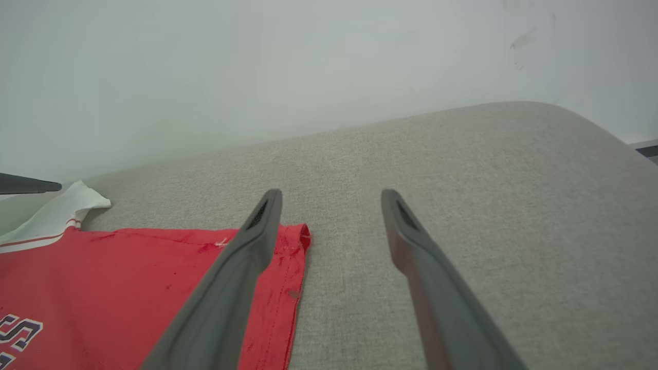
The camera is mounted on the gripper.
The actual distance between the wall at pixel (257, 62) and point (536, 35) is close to 51.9 centimeters.
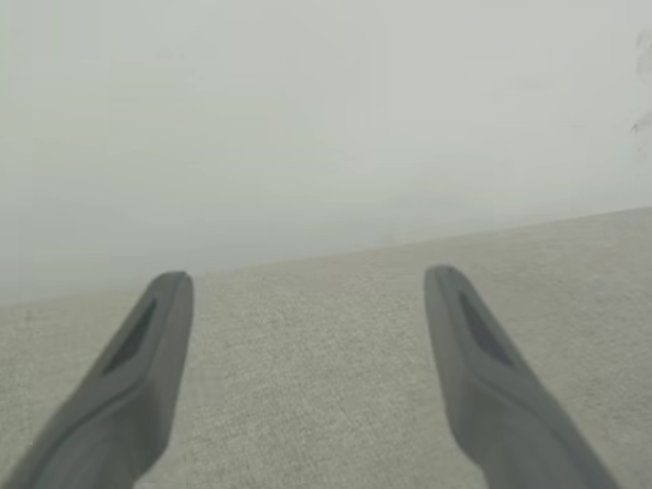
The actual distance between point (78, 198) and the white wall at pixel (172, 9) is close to 16.6 centimeters.
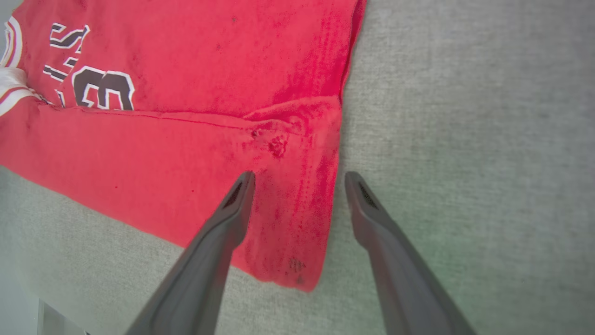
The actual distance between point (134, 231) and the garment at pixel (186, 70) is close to 12.0 centimeters.
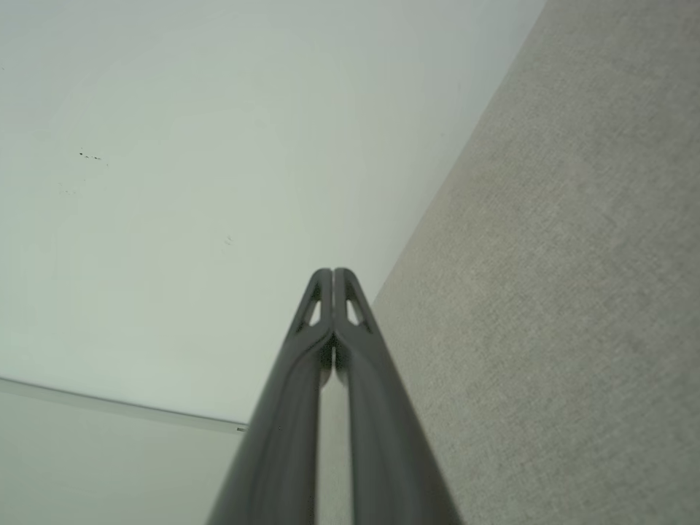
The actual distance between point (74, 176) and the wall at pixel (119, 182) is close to 8.0 centimeters.
